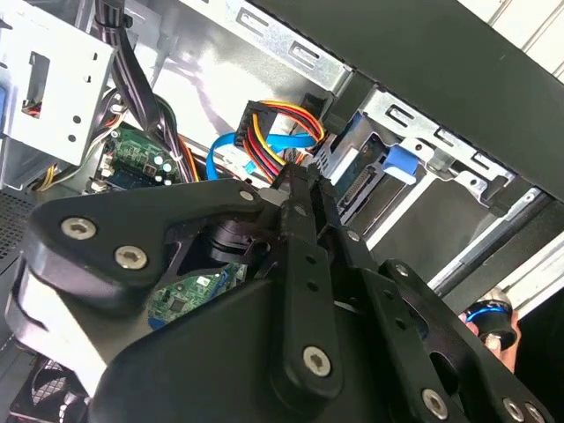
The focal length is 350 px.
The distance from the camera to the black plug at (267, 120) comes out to 17.9 cm.
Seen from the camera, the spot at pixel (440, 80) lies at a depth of 13.4 cm.
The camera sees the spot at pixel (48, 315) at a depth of 6.7 cm.
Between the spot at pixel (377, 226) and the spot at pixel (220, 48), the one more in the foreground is the spot at pixel (377, 226).
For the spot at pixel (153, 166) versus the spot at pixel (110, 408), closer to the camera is the spot at pixel (110, 408).
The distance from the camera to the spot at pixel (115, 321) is 6.6 cm.
